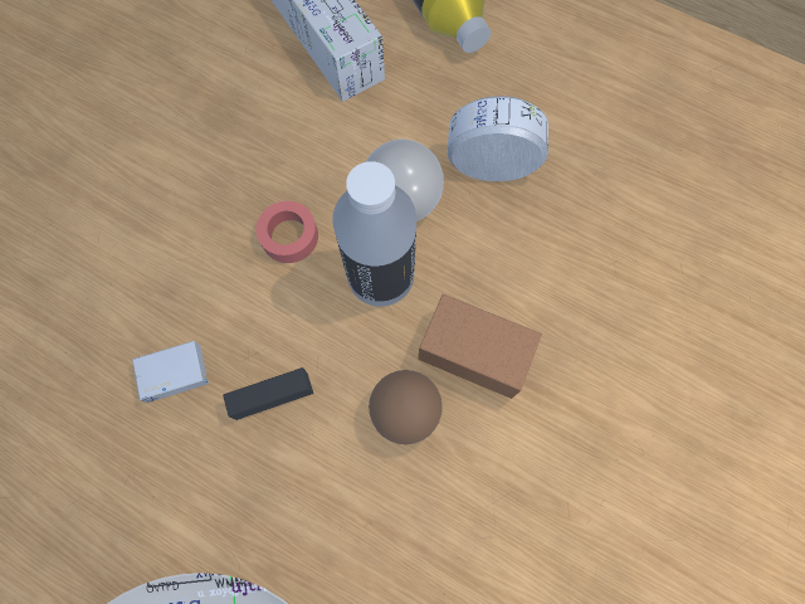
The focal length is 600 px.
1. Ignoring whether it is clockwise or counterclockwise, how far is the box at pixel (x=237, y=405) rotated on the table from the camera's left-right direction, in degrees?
19
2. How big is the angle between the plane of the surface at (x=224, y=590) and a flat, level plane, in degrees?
23
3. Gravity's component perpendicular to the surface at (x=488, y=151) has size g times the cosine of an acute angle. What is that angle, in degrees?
90
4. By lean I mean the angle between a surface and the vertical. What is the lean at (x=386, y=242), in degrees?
26
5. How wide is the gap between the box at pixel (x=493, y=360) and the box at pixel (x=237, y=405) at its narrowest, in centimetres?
9.1
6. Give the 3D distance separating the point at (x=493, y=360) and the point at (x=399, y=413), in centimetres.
8.4
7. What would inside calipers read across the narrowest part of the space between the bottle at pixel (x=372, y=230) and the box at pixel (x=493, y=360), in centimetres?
3.1
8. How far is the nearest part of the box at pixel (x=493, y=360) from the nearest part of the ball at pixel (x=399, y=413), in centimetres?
1.5
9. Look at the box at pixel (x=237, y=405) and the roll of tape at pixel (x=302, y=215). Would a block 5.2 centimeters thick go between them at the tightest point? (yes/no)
Yes.
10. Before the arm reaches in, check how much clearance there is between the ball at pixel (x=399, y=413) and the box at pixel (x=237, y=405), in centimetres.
4.9
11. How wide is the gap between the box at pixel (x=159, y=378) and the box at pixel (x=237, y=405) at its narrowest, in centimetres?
2.3
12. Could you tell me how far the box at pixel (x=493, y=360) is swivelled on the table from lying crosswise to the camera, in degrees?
23
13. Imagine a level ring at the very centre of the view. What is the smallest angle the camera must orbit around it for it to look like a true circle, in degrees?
17
